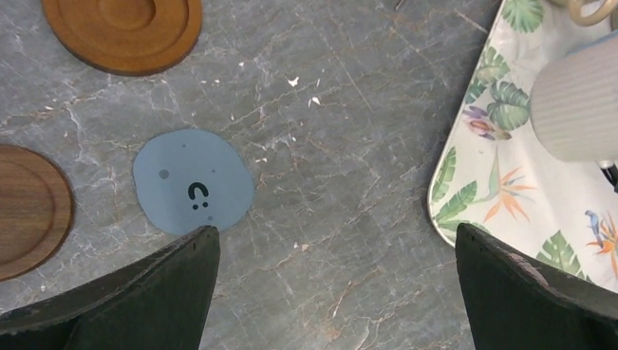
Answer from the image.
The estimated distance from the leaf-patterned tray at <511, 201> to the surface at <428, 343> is 17 cm.
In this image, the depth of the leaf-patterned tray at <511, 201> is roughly 40 cm.
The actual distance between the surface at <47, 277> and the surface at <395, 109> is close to 31 cm.
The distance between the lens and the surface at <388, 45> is 40 cm.
